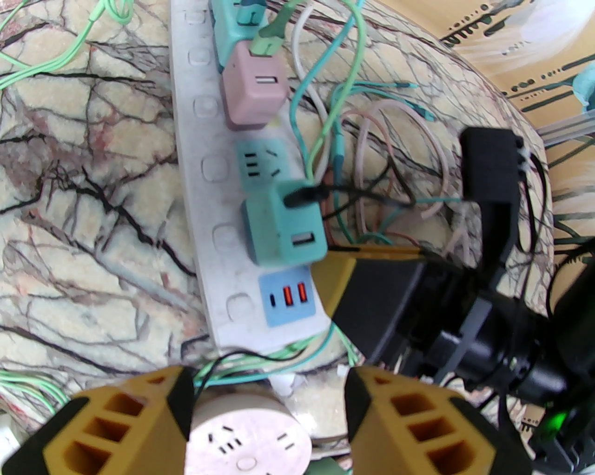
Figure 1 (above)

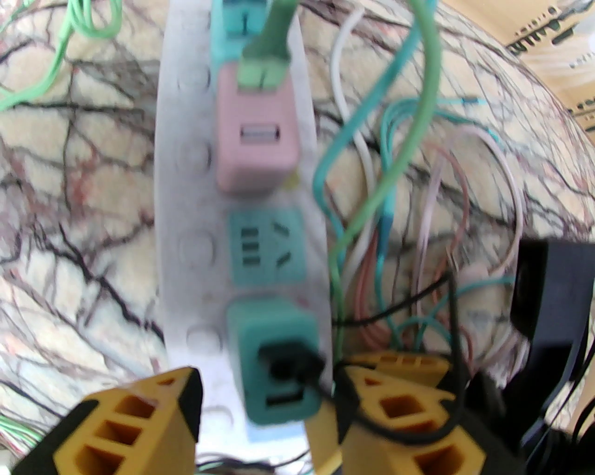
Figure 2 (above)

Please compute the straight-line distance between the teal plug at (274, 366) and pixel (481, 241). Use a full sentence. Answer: The distance separating the teal plug at (274, 366) and pixel (481, 241) is roughly 20.0 cm.
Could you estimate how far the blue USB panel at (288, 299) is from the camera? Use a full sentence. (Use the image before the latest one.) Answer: Along the camera's viewing axis, the blue USB panel at (288, 299) is 18.9 cm out.
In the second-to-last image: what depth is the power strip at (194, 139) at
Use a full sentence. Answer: The power strip at (194, 139) sits 17.9 cm from the camera.
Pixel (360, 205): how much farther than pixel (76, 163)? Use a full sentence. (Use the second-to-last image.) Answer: The depth offset of pixel (360, 205) relative to pixel (76, 163) is 7.0 cm.
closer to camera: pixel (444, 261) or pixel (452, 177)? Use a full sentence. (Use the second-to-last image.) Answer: Of the two, pixel (444, 261) and pixel (452, 177), the one nearest the camera is pixel (444, 261).
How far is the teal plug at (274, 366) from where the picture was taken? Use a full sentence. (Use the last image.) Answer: The photo places the teal plug at (274, 366) at a depth of 7.7 cm.
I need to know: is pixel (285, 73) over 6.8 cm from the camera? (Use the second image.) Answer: Yep
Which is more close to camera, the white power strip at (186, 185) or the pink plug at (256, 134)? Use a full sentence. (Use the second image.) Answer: The nearer to the camera, of the white power strip at (186, 185) and the pink plug at (256, 134), is the pink plug.
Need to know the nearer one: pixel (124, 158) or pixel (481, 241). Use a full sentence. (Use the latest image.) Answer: Checking pixel (124, 158) against pixel (481, 241), the one with less depth is pixel (124, 158).
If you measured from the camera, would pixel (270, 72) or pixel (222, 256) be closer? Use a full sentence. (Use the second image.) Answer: Measured from the camera, the closer of pixel (270, 72) and pixel (222, 256) is pixel (270, 72).
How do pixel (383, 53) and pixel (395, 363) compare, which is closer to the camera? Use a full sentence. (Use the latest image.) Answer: Of pixel (383, 53) and pixel (395, 363), the shallower in depth is pixel (395, 363).
